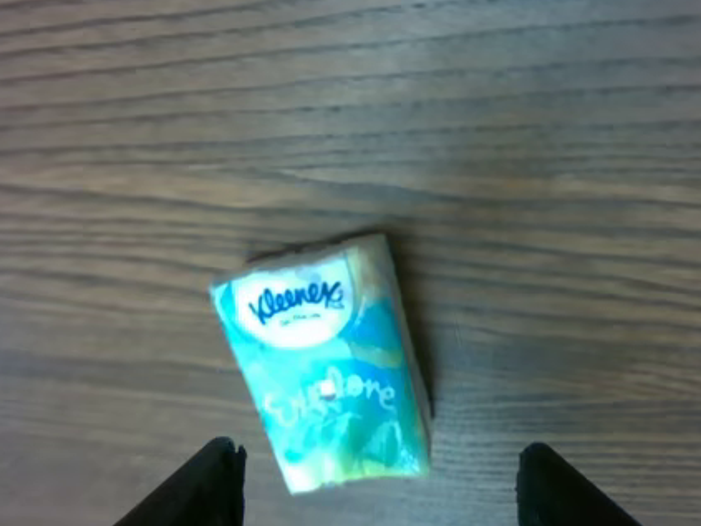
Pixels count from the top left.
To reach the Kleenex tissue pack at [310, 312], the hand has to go left.
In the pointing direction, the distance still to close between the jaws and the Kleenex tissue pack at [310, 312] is 6 cm.
